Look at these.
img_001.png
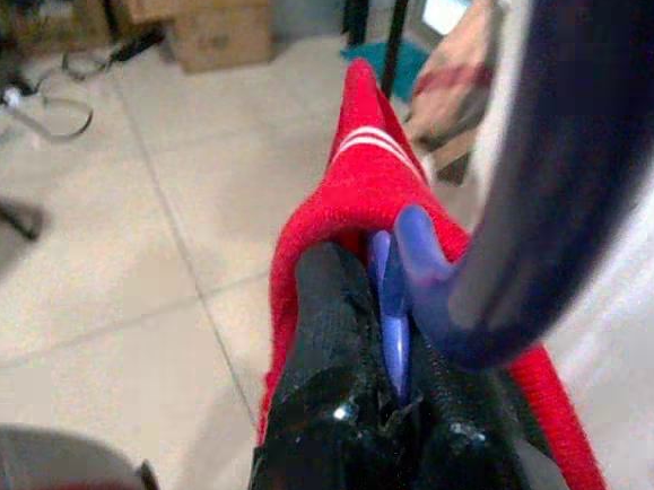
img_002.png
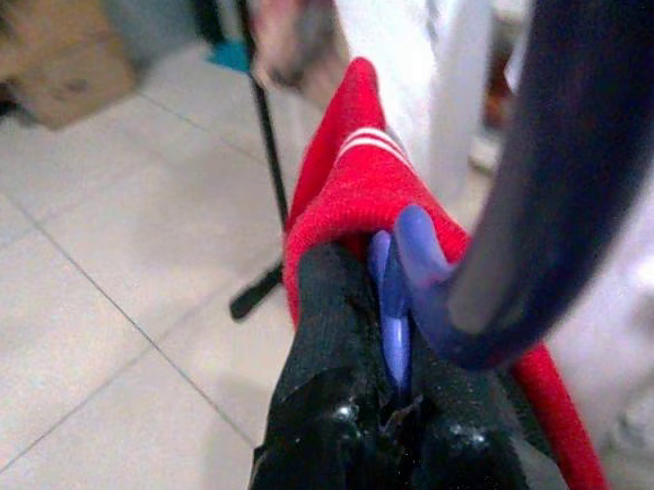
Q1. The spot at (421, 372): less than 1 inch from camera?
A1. no

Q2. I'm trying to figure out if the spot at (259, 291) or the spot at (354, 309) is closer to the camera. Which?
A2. the spot at (354, 309)

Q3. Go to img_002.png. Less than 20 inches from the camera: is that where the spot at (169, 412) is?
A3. no

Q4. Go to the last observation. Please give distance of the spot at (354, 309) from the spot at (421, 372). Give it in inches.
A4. 0.5 inches

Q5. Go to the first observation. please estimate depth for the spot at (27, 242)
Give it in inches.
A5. 40.4 inches

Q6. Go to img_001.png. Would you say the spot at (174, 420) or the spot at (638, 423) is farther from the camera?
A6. the spot at (174, 420)

